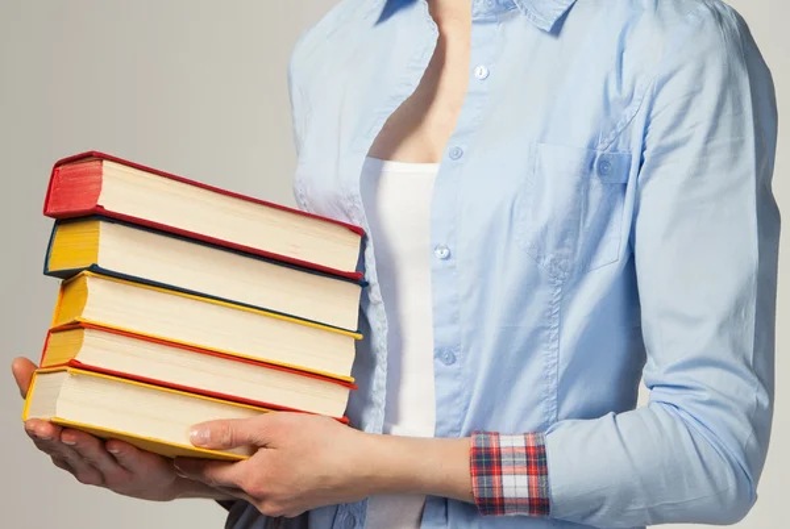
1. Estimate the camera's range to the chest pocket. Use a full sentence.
Looking through the camera, the chest pocket is about 1.45 metres away.
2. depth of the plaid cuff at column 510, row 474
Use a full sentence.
The plaid cuff at column 510, row 474 appears at a camera distance of 1.41 metres.
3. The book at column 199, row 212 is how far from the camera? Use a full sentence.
The camera sees the book at column 199, row 212 at a depth of 1.43 metres.
